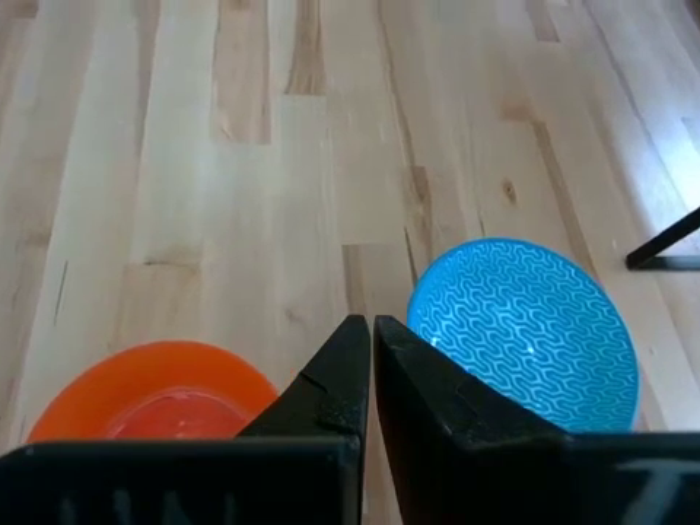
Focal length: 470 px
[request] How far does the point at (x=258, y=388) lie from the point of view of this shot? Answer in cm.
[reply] 23.3 cm.
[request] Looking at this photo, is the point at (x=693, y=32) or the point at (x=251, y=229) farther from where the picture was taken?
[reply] The point at (x=693, y=32).
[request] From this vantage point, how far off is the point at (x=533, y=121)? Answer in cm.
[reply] 39.0 cm.
